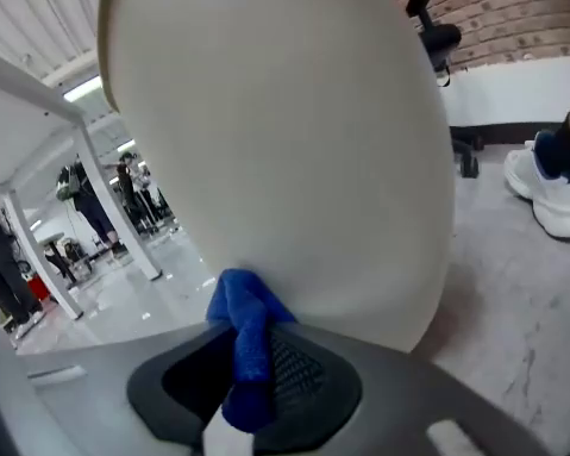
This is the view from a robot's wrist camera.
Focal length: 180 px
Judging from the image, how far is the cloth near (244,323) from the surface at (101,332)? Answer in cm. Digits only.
58.4
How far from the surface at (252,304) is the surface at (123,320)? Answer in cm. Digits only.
54.0
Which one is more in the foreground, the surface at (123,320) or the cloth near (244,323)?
cloth near (244,323)
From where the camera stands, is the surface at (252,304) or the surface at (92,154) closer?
surface at (252,304)
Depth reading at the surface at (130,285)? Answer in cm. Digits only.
57.4
